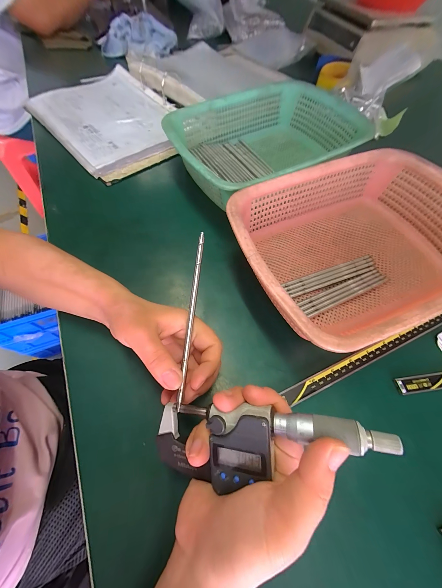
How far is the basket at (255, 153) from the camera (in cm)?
36.6
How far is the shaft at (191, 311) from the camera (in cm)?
19.8
